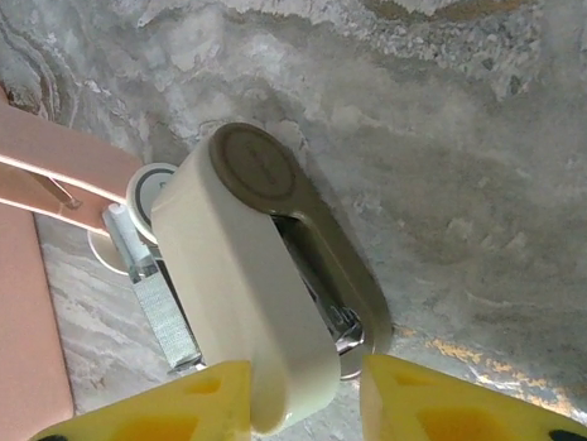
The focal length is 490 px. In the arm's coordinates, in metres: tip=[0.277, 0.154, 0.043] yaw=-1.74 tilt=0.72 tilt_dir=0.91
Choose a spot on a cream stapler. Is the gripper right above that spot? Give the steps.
Cream stapler: pixel (239, 257)
Going straight down, the gripper lands at: (308, 380)
Offset right in the picture: about -0.015 m
Offset up in the picture: about 0.023 m
Picture right, in the arm's axes = (cos(yaw), sin(yaw)) = (cos(-1.74), sin(-1.74)) = (-0.168, -0.986)
Picture up, in the arm's axes = (-sin(yaw), cos(yaw)) = (0.986, -0.168)
Move = offset right * picture right + offset up * picture up = -0.015 * (-0.168, -0.986) + 0.023 * (0.986, -0.168) = (0.025, 0.011) m
Goal = tip + move = (0.277, 0.154) + (0.025, 0.011) = (0.302, 0.165) m
Distance to move = sqrt(0.025^2 + 0.011^2) = 0.027 m
Lined up (within 0.02 m)? 0.027 >= 0.02, so no
